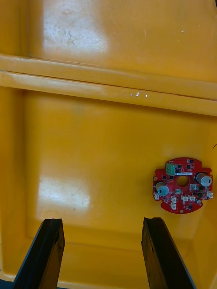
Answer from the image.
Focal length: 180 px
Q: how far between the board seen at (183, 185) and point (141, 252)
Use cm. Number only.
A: 15.5
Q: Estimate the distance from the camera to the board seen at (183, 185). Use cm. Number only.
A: 27.5
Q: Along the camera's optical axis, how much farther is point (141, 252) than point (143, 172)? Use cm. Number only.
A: 4.8
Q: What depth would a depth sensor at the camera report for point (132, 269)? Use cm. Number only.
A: 30.0
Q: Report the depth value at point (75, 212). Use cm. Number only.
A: 30.5
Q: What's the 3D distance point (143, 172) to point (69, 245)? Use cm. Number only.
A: 19.6
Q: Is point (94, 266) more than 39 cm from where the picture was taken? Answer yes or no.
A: no
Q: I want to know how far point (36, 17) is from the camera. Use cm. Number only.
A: 21.8
